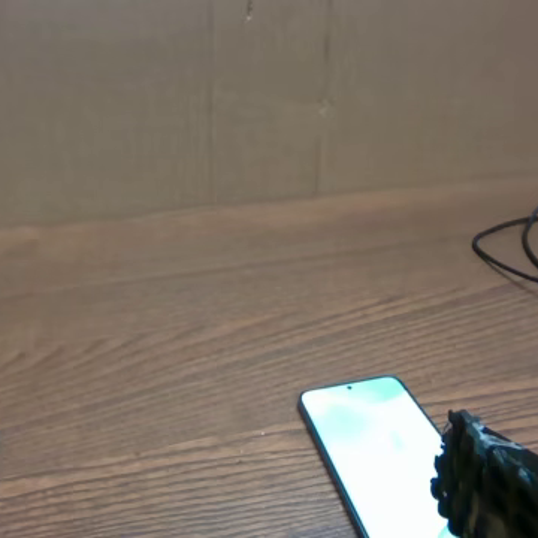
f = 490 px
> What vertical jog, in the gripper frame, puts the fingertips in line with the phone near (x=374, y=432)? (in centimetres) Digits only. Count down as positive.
15.1
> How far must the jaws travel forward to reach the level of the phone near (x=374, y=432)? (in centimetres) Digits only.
15.5
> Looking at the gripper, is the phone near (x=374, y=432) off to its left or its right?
right
